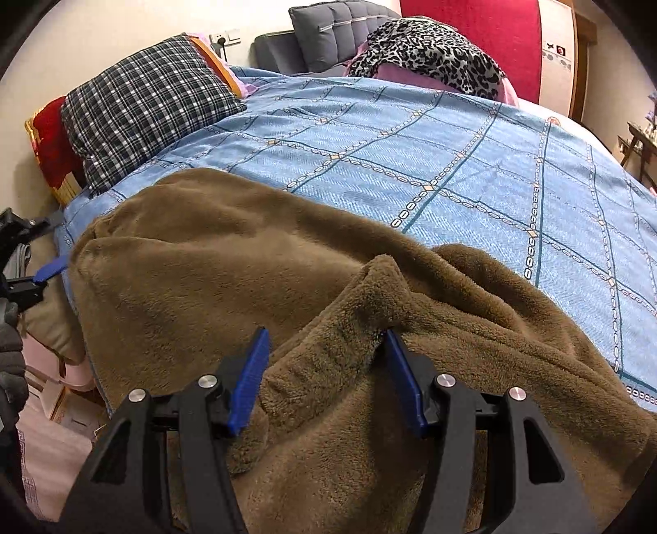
depth order the spot at pixel (378,148) vs the spot at pixel (362,390) - farther: The spot at pixel (378,148)
the spot at pixel (416,428) depth value: 6.5 cm
sensor-to-spot at pixel (209,139) distance: 42.6 cm
viewer distance to the spot at pixel (452,277): 13.0 cm
farther object (the spot at pixel (281,126) | the spot at pixel (515,286)): The spot at pixel (281,126)
